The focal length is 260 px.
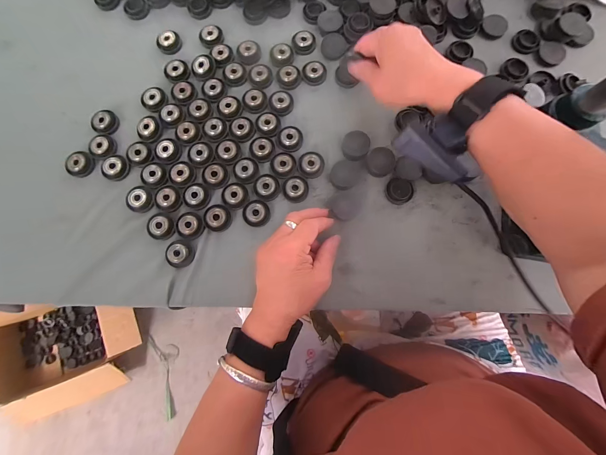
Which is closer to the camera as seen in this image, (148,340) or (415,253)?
(415,253)

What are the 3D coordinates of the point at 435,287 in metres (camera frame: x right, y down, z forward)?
(0.151, 0.069, 0.298)

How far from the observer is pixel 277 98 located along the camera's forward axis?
33.2 cm

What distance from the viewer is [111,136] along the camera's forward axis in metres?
0.333

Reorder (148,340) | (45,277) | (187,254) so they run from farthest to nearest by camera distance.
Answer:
(148,340), (45,277), (187,254)

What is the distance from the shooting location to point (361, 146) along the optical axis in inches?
12.48

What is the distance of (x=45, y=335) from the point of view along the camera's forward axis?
93.6cm

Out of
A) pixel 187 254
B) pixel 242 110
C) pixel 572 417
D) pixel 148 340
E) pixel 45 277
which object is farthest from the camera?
pixel 148 340

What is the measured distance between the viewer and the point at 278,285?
0.248 metres

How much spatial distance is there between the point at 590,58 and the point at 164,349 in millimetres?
1242

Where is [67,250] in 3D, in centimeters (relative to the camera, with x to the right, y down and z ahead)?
(-70.9, 7.0, 78.7)

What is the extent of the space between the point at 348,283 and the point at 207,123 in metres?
0.262

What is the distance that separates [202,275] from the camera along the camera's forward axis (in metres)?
0.305

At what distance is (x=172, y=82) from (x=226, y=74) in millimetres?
72

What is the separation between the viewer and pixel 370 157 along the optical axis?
315 millimetres

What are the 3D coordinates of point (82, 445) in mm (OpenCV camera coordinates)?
(-746, 736, 884)

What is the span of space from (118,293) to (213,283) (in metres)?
0.109

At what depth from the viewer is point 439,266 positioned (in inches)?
11.82

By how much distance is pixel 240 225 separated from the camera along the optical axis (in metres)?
0.311

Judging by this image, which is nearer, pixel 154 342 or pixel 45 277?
pixel 45 277

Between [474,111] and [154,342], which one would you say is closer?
[474,111]

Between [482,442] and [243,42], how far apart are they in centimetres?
46.3

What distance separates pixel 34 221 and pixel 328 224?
2.618 feet
